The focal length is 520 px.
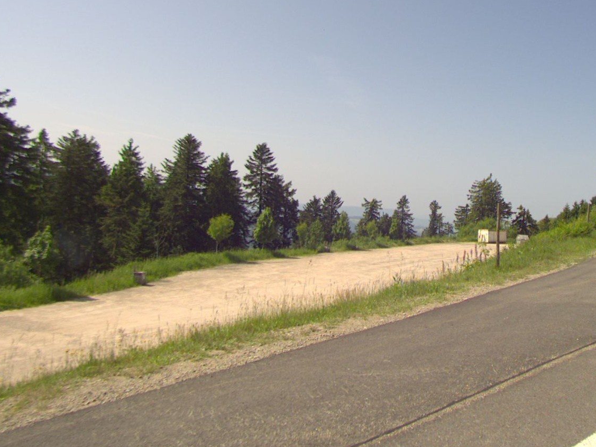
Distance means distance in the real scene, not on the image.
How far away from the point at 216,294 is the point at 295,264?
1928 centimetres

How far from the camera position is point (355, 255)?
67728 millimetres

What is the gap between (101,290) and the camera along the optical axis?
3813 centimetres

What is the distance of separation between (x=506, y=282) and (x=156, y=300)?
94.0 feet

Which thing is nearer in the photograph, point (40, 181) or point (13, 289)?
point (13, 289)

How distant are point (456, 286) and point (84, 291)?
33103 millimetres

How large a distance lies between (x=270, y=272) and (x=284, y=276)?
293 centimetres

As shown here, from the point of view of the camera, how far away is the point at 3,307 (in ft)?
106

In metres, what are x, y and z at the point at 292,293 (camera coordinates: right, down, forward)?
(-0.25, 4.93, 39.55)

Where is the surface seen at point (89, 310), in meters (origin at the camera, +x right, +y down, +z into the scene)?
(-11.73, 4.75, 32.08)

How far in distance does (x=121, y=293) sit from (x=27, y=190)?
45332 mm

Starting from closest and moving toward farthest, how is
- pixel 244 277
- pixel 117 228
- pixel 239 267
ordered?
pixel 244 277
pixel 239 267
pixel 117 228

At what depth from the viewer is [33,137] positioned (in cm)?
7515

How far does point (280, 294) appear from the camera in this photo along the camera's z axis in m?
38.8

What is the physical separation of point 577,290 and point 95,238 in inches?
3275

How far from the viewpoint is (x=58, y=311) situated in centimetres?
3182

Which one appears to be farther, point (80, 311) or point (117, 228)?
point (117, 228)

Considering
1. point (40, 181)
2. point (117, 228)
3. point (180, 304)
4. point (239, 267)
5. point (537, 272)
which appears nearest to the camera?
point (537, 272)

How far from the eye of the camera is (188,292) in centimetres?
3883

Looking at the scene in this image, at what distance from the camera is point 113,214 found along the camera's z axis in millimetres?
70417

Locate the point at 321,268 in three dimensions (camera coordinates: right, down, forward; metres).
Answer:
(2.55, 4.40, 53.37)

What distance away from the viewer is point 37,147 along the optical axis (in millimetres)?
73941
